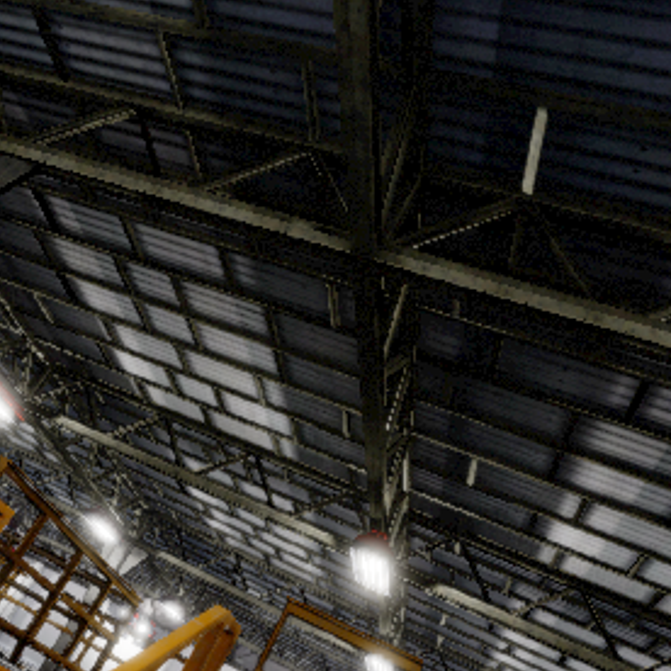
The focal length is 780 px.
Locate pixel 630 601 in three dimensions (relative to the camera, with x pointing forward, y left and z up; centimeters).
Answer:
(1201, -434, -402)

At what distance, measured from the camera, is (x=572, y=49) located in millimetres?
5474

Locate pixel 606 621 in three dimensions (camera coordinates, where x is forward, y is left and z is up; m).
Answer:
(13.17, -4.38, -4.74)

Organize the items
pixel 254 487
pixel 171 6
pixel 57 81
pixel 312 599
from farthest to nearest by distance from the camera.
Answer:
1. pixel 312 599
2. pixel 254 487
3. pixel 57 81
4. pixel 171 6

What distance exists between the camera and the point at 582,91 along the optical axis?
5686mm

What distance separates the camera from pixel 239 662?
1311 inches

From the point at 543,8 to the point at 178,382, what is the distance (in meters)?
9.30

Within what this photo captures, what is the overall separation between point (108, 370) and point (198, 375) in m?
2.65

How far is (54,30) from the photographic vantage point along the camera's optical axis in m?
7.42

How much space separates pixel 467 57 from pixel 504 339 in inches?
130

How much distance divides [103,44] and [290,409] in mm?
6296

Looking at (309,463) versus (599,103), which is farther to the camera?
(309,463)

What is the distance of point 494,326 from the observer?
811 cm

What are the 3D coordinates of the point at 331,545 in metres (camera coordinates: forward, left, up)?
(12.67, 0.12, -3.47)

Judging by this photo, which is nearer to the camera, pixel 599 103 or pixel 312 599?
pixel 599 103

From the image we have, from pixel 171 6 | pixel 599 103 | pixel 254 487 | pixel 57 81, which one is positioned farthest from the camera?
pixel 254 487

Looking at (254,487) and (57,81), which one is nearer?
(57,81)

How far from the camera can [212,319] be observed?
10.8 meters

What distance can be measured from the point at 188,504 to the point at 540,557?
990cm

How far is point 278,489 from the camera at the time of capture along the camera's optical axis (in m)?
15.3

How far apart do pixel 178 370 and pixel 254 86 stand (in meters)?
6.58

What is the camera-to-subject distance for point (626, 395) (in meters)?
8.18

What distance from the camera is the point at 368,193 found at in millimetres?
5597
